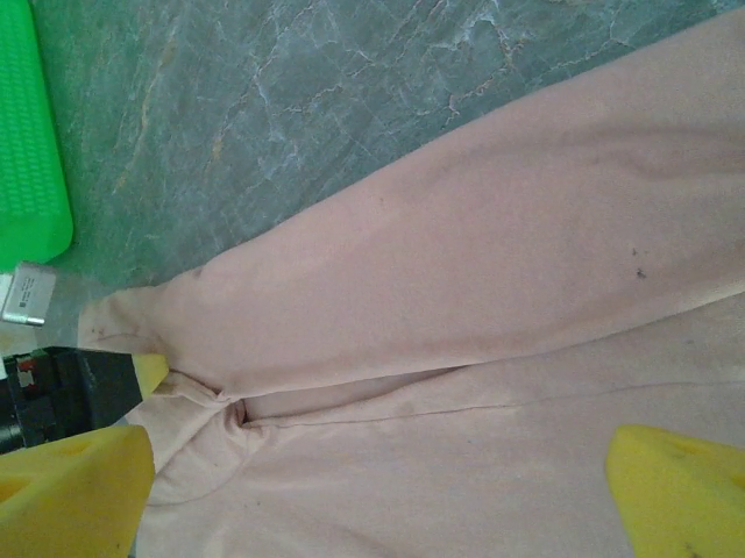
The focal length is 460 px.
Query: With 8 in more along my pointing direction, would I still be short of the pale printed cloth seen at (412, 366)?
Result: Nope
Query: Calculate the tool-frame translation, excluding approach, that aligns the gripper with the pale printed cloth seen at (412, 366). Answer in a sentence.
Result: The gripper should go 0.7 in to the right and 3.0 in down.
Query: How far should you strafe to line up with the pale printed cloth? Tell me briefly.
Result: 0.7 in to the right, more or less.
